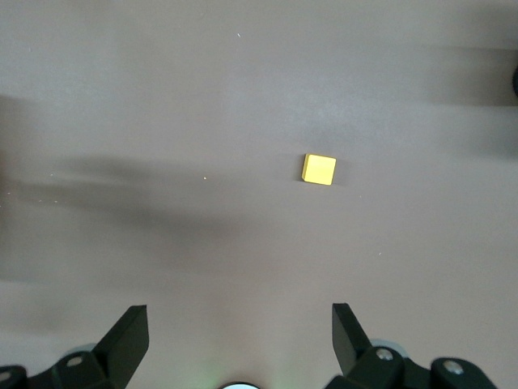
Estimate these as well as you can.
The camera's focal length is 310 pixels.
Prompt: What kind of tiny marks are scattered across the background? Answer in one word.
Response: Specks

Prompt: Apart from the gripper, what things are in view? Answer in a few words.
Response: Yellow block, grey surface, partly visible pale rounded shape, dark object at right edge

Prompt: Would the block seen at 320,169 go between two walls 3 cm apart?
Response: no

Prompt: Tell me the distance between the camera and the block seen at 320,169. Reply in plain English.
Response: The picture puts the block seen at 320,169 at a depth of 57.3 cm.

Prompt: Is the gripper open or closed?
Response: The gripper is open.

